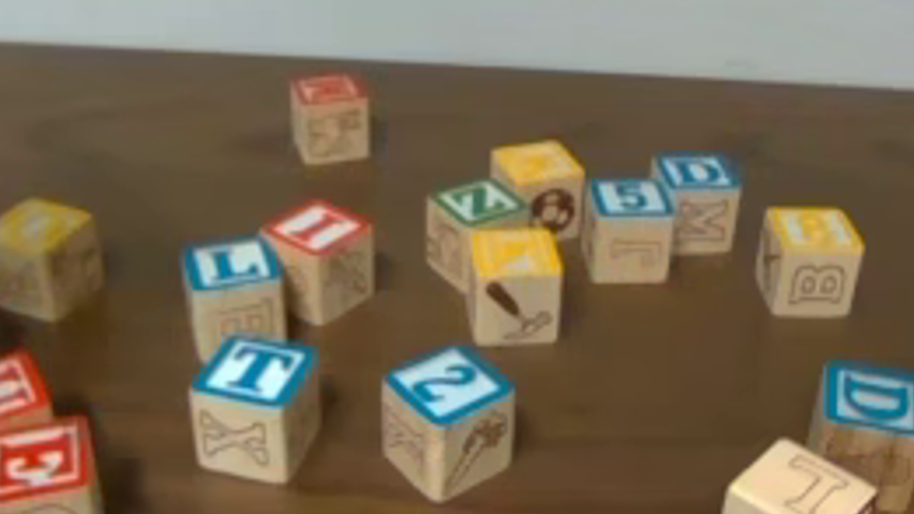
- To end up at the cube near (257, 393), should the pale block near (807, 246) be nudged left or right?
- left
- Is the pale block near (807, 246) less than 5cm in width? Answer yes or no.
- yes
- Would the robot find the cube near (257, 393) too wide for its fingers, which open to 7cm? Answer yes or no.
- no
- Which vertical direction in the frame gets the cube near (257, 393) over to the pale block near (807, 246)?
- up
